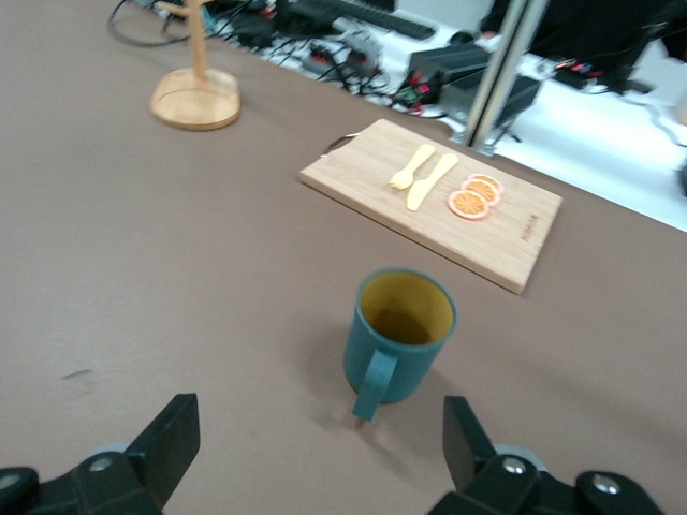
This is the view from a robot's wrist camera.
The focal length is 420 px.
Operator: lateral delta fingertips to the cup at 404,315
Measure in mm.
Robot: right 63
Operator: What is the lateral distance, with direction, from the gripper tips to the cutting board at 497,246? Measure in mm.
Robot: right 203
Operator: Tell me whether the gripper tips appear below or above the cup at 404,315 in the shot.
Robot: below
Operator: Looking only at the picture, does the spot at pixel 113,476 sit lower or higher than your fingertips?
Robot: lower
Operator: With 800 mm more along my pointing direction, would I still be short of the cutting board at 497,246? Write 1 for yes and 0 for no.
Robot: 0
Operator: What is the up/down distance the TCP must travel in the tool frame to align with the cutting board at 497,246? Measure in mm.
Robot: up 51
